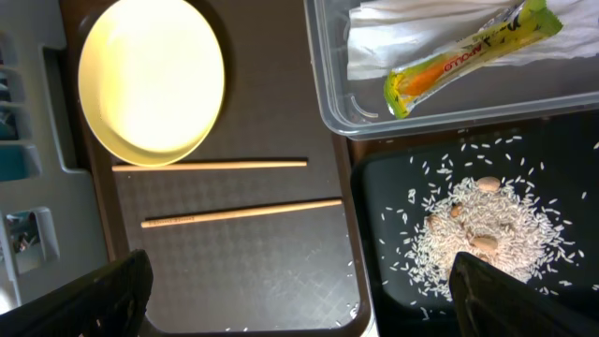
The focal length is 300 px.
pixel (357, 179) distance from viewpoint (cm)	30
pixel (244, 112) to pixel (451, 16) straight line (cm)	21
camera range to pixel (543, 279) (cm)	26
line length pixel (24, 131) to pixel (424, 225) (cm)	42
less depth (pixel (451, 16) vs pixel (244, 112))	pixel (451, 16)
farther of pixel (501, 37) and pixel (24, 131)	pixel (24, 131)
direct distance pixel (357, 179)–pixel (543, 279) (cm)	18
